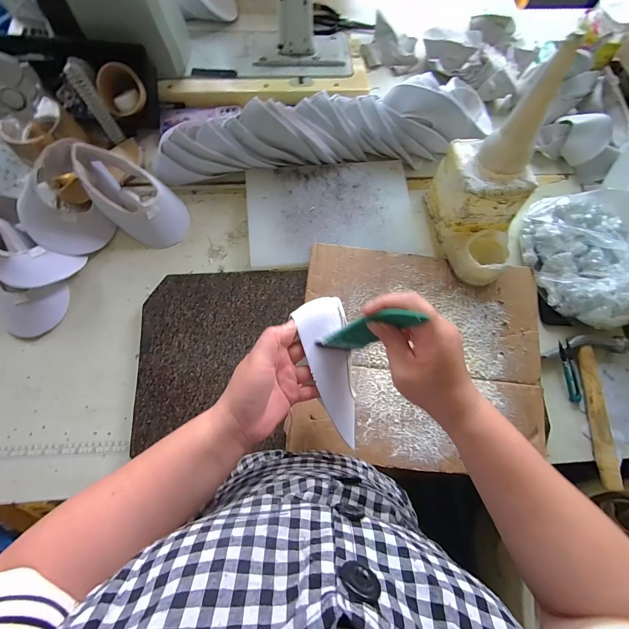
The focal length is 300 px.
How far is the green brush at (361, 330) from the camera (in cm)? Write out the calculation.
Edge pixels: (323, 348), (415, 311)
Actual span parallel to the image plane ≈ 9.7 cm
Span in pixels = √((415 − 323)² + (348 − 311)²) = 99 px
Depth = focal length × actual span ÷ span in pixels = 300 × 9.7 ÷ 99 = 29.4 cm
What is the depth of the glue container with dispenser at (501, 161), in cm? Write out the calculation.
Edge pixels: (574, 33), (474, 286)
Actual span parallel to the image plane ≈ 39.9 cm
Span in pixels = √((574 − 474)² + (286 − 33)²) = 272 px
Depth = focal length × actual span ÷ span in pixels = 300 × 39.9 ÷ 272 = 44.0 cm
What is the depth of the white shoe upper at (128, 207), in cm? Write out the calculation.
Edge pixels: (71, 146), (185, 237)
Actual span parallel to the image plane ≈ 24.6 cm
Span in pixels = √((185 − 71)² + (237 − 146)²) = 146 px
Depth = focal length × actual span ÷ span in pixels = 300 × 24.6 ÷ 146 = 50.5 cm
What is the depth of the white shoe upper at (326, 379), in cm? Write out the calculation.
Edge pixels: (304, 304), (355, 447)
Actual span parallel to the image plane ≈ 17.7 cm
Span in pixels = √((355 − 304)² + (447 − 304)²) = 152 px
Depth = focal length × actual span ÷ span in pixels = 300 × 17.7 ÷ 152 = 34.9 cm
